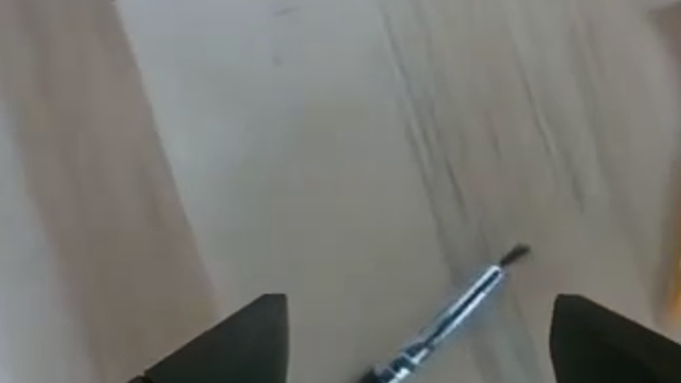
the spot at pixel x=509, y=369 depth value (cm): 12.0
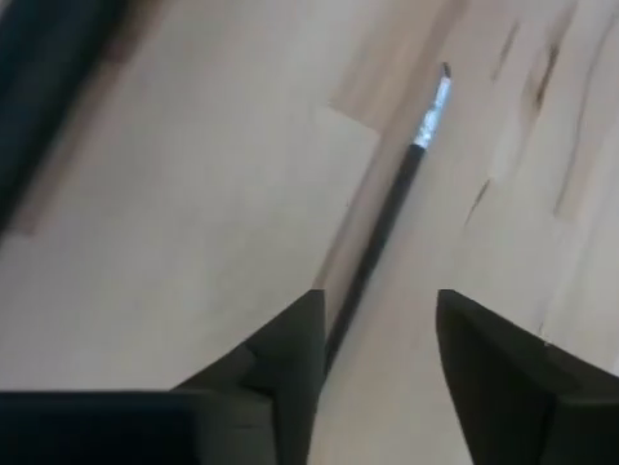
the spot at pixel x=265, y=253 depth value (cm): 14.7
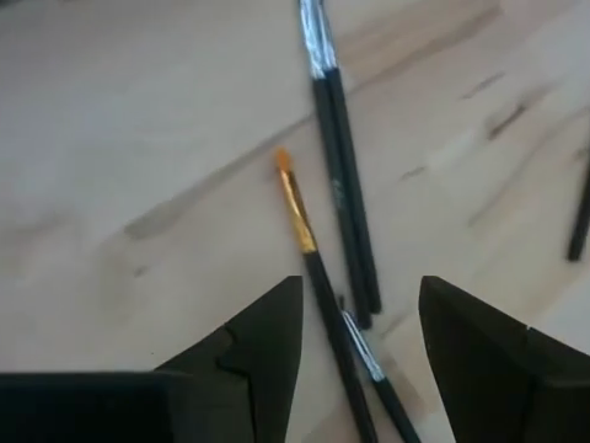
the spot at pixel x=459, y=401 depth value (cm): 8.0
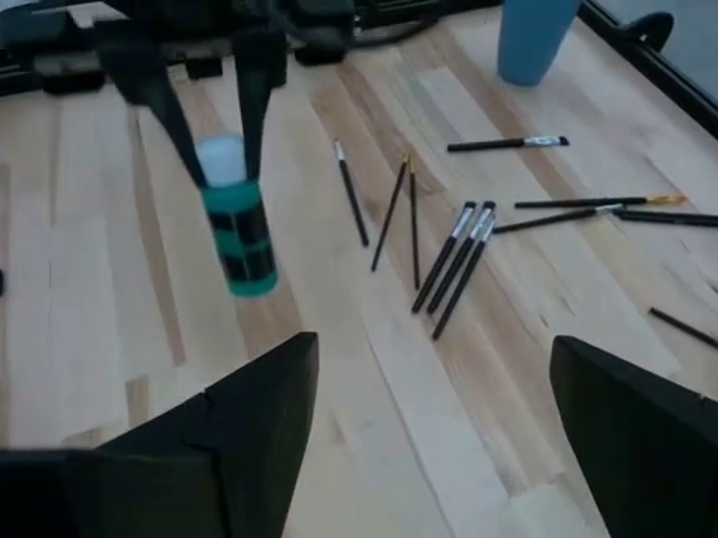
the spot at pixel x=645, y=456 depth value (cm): 6.9
